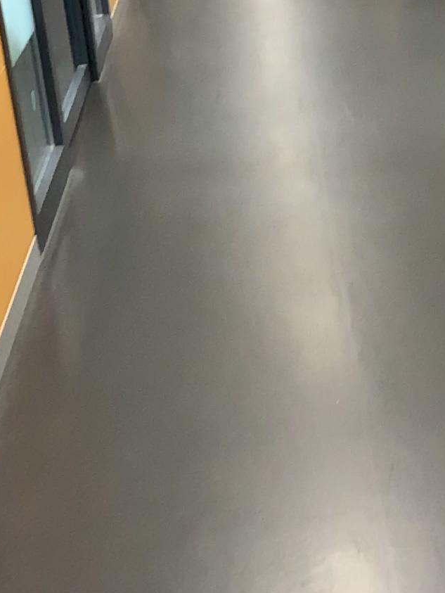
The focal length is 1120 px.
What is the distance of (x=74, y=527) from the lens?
2243mm

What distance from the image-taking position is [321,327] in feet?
9.14

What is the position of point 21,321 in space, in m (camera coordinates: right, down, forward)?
(-0.51, 0.06, 2.91)

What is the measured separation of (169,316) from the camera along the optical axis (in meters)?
2.90

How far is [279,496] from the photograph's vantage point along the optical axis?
226 centimetres

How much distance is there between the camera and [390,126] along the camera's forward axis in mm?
3870

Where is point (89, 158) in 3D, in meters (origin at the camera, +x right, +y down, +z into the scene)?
(-0.46, -0.48, 3.88)

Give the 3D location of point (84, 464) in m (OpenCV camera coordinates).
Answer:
(-0.28, 0.35, 2.41)

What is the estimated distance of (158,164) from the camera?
377 centimetres

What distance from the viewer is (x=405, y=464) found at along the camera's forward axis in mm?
2302

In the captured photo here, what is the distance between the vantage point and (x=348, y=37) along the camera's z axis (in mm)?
4734

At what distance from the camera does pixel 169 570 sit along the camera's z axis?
2.11 metres
